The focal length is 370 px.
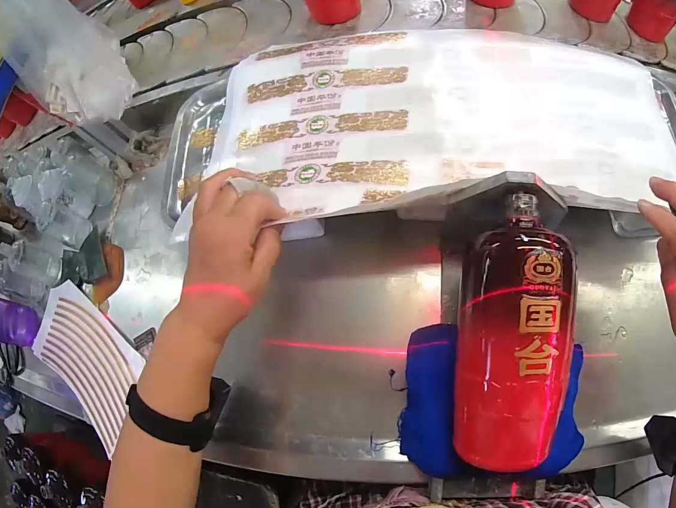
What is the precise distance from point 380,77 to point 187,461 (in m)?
0.423

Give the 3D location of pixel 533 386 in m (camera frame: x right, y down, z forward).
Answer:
(0.120, 0.083, 0.198)

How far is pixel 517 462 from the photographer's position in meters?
0.205

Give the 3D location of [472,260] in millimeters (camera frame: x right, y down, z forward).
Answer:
(89, 4, 238)

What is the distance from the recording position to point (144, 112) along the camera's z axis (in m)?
0.550

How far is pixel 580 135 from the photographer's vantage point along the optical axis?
300 millimetres

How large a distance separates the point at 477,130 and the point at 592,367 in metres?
0.261

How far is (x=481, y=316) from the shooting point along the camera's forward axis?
22.9 centimetres

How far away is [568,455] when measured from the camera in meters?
0.243

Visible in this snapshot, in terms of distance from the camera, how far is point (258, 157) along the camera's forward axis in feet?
1.261

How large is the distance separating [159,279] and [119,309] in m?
0.081

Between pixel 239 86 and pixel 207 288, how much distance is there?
27.9 centimetres

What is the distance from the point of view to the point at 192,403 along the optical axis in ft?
0.862

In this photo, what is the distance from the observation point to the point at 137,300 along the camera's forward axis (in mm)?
434

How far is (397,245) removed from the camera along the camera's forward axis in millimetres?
411

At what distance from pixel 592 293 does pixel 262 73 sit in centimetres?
45.4

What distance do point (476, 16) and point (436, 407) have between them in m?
0.503

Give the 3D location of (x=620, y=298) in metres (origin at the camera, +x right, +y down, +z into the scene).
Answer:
(0.291, 0.044, 0.302)
